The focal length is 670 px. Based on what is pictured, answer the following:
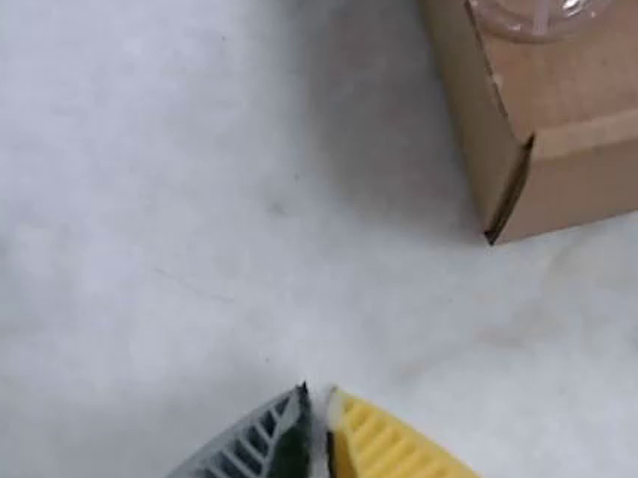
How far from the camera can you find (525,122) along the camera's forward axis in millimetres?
170

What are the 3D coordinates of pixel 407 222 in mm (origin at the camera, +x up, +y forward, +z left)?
(4, 166, -22)

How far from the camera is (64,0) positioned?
0.636 feet

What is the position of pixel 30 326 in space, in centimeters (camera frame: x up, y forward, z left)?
(-2.2, 17.1, 7.1)

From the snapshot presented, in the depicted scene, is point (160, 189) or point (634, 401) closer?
point (634, 401)

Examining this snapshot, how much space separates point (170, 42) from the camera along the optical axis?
0.612 ft

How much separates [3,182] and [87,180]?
0.073 ft

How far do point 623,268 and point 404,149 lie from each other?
0.06 meters

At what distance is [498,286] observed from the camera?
0.16 m

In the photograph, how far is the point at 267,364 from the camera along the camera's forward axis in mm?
161

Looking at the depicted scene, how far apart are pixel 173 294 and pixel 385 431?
0.07m

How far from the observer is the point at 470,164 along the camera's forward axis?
0.16 metres

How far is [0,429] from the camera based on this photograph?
0.17 meters

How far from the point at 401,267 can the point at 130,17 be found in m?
0.10

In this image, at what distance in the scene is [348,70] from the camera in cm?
17.9

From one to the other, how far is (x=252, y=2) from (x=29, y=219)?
0.08 m

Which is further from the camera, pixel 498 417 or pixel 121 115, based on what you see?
pixel 121 115

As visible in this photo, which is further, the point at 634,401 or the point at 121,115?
the point at 121,115

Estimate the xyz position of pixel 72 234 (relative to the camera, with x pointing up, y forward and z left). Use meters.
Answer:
(0.001, 0.176, 0.063)

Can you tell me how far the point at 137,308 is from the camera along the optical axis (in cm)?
16.8

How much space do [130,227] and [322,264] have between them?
50 mm
